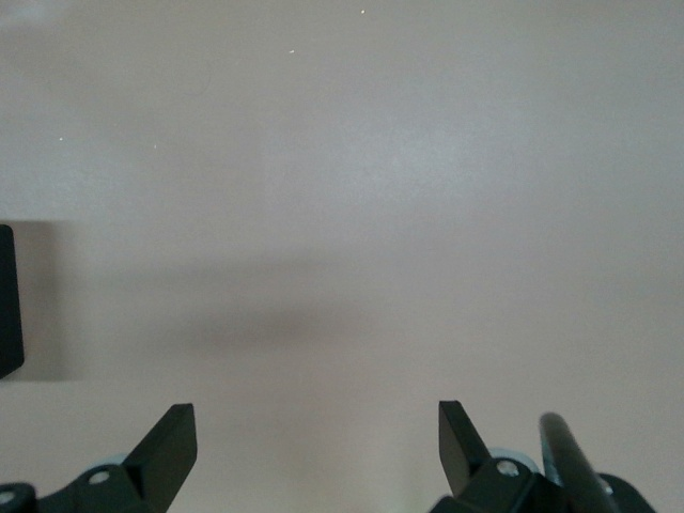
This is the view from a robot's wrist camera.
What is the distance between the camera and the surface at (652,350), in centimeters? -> about 63.5 cm
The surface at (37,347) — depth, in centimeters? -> about 64.1 cm
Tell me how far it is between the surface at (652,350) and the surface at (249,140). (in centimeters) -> about 69.2 cm
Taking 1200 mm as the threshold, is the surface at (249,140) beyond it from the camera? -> no
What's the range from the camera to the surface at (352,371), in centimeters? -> about 64.3 cm
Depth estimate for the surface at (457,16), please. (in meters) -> about 0.574 m
